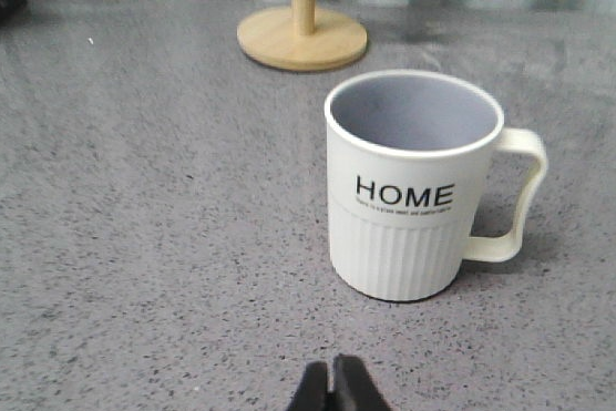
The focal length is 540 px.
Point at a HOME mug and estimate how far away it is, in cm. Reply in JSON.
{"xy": [413, 135], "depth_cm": 29.2}
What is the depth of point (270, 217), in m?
0.336
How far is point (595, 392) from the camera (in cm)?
24.6
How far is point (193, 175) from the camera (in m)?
0.368
